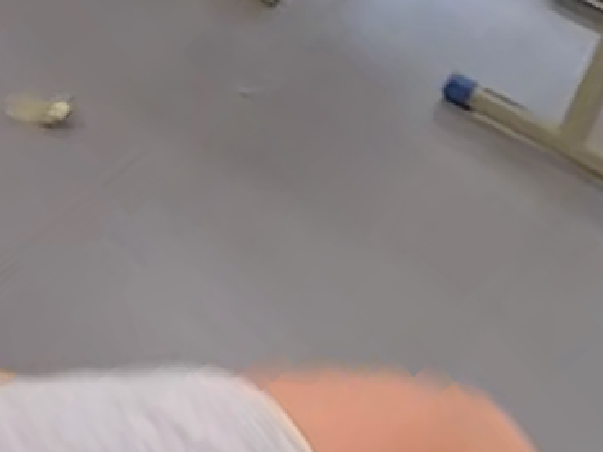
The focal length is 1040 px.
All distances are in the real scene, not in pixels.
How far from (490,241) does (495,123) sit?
0.219m

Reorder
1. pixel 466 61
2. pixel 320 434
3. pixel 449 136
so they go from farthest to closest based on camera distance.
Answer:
pixel 466 61
pixel 449 136
pixel 320 434

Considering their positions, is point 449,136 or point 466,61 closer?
point 449,136

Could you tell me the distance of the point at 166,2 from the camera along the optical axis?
6.110ft

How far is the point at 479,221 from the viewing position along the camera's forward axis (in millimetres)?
1956

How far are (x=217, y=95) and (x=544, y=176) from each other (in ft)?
2.001

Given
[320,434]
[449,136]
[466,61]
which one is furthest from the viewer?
[466,61]

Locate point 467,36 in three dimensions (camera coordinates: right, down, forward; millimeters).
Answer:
(384, -441, 2444)

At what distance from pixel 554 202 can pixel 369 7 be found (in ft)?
2.458

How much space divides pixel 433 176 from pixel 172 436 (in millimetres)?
1755

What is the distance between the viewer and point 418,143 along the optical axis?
1.963 meters

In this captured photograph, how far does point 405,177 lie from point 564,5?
1.862ft

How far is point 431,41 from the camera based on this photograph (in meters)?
2.438

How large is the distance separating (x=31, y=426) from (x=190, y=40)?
161.4cm

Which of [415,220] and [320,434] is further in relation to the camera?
[415,220]

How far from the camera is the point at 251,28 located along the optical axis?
1.909m

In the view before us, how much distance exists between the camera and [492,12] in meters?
2.445

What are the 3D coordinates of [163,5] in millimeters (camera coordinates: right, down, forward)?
(-249, -396, 1845)

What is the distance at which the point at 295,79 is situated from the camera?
1.823 metres

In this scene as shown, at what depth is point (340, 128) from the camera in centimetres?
189.2

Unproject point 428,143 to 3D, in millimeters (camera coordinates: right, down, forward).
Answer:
(234, -155, 1964)

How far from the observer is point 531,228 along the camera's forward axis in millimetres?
1934

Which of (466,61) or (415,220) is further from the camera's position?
(466,61)
